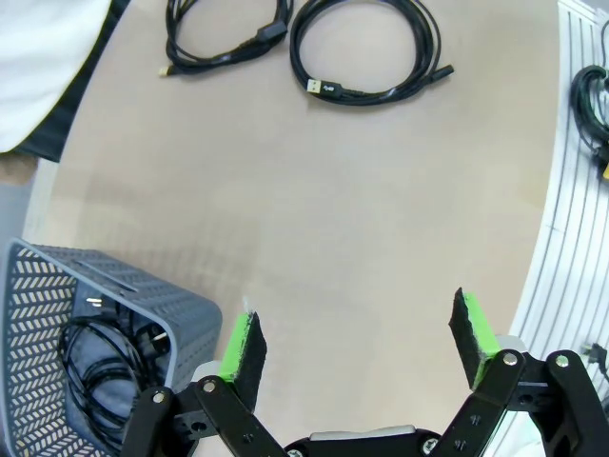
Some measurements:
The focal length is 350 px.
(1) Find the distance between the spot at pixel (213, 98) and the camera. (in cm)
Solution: approximately 36.0 cm
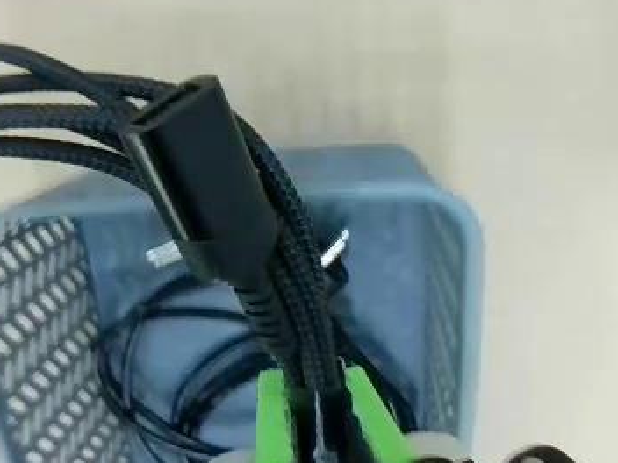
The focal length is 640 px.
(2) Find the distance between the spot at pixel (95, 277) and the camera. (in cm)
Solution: approximately 37.4 cm
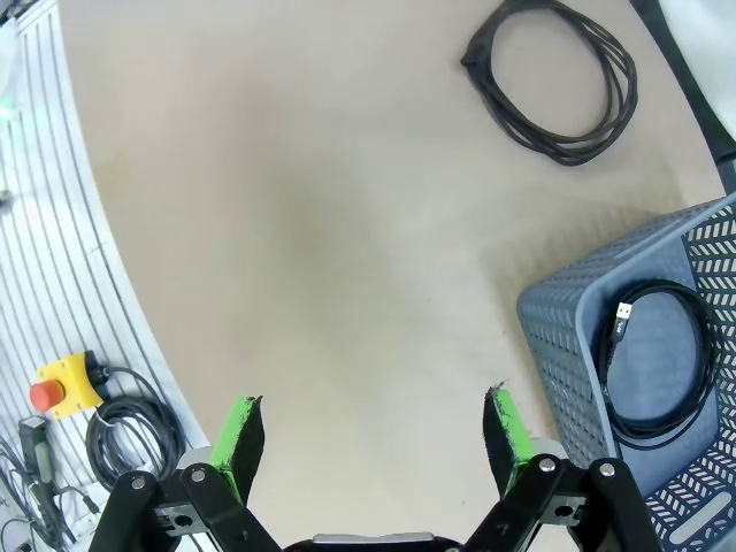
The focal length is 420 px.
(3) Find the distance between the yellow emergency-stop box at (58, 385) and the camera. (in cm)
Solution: approximately 41.1 cm
